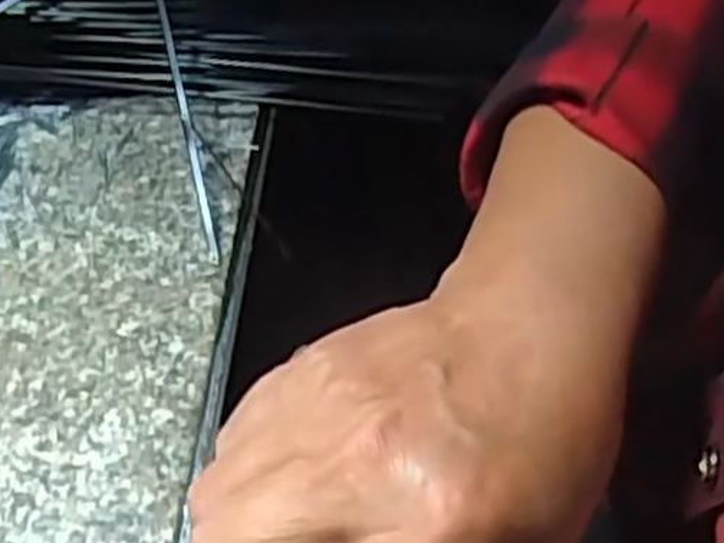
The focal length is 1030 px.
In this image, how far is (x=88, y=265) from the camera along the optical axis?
46.0cm

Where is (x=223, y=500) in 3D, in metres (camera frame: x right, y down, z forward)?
(-0.034, 0.056, 0.253)

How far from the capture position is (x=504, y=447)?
24.6 centimetres

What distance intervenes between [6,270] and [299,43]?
185mm

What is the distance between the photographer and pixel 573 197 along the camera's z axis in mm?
304

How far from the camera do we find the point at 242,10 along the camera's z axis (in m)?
0.523

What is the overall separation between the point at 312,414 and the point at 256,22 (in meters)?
0.317

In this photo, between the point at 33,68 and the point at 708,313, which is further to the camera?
the point at 33,68

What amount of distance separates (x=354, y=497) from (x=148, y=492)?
159mm

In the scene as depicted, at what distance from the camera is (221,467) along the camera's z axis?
0.264 m

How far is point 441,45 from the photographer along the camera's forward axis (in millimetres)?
523

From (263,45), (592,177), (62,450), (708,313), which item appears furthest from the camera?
(263,45)

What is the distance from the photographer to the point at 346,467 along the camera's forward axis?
0.242 m

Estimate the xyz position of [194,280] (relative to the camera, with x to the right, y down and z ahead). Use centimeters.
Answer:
(-7.3, 0.4, 44.8)

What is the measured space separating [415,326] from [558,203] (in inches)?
2.47

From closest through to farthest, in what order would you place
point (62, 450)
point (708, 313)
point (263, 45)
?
point (708, 313)
point (62, 450)
point (263, 45)

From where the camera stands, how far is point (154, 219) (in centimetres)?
47.9

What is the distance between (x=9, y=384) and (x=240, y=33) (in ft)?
0.716

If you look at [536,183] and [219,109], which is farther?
[219,109]

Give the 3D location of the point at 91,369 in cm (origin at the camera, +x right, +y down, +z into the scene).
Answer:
(-11.1, 4.0, 41.9)

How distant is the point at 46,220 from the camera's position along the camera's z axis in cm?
48.5

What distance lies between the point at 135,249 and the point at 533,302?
0.785 feet

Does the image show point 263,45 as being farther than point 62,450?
Yes
